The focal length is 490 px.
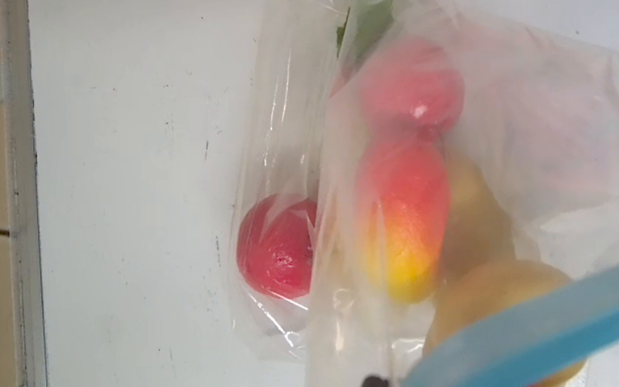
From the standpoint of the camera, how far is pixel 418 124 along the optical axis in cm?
24.6

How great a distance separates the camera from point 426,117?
0.25m

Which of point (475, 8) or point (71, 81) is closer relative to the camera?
point (475, 8)

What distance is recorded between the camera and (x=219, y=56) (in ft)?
1.20

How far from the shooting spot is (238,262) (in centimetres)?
31.4

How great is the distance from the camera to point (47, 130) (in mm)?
421

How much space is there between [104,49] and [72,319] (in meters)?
0.19

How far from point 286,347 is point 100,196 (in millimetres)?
178

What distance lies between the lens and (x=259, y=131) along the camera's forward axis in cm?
35.7

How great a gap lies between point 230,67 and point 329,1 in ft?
0.28

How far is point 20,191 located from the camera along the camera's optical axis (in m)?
0.47

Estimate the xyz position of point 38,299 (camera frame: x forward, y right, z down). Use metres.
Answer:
(0.437, -0.204, 0.072)

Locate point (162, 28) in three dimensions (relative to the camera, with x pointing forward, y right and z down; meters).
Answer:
(0.380, -0.106, -0.118)

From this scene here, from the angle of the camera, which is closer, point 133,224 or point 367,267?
point 367,267

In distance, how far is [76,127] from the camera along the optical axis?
0.41 metres

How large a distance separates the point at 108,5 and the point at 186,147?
12.3cm

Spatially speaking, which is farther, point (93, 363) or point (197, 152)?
point (93, 363)
